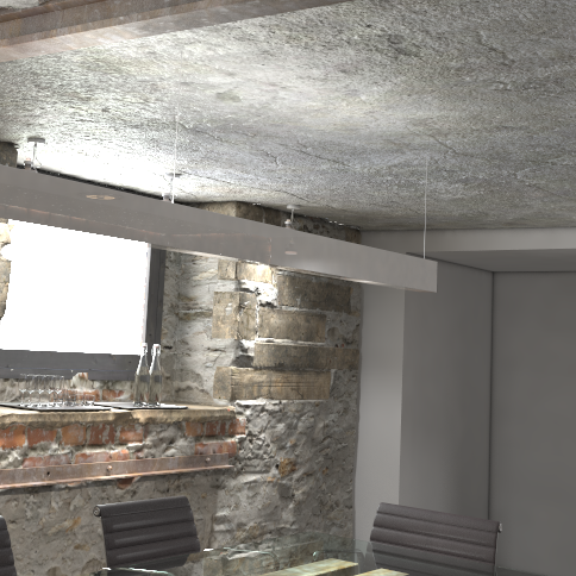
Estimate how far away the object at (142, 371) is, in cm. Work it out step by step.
Endpoints: (144, 343), (140, 405)
Actual size: about 29.4 cm
Size in pixels = sqrt((144 - 140)^2 + (405 - 343)^2) = 62 px
Focal length: about 1060 px
Depth = focal length * actual size / size in pixels = 1060 * 29.4 / 62 = 502.6 cm
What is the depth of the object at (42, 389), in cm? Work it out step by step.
Endpoints: (19, 391), (64, 391)
Actual size: about 19.3 cm
Size in pixels = 64 - 19 = 45 px
Depth = focal length * actual size / size in pixels = 1060 * 19.3 / 45 = 454.6 cm
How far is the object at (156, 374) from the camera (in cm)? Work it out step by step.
Endpoints: (158, 343), (154, 405)
Actual size: about 30.1 cm
Size in pixels = sqrt((158 - 154)^2 + (405 - 343)^2) = 62 px
Depth = focal length * actual size / size in pixels = 1060 * 30.1 / 62 = 514.6 cm
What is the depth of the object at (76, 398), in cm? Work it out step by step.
Endpoints: (51, 396), (95, 397)
Actual size: about 19.4 cm
Size in pixels = sqrt((95 - 51)^2 + (397 - 396)^2) = 44 px
Depth = focal length * actual size / size in pixels = 1060 * 19.4 / 44 = 467.4 cm
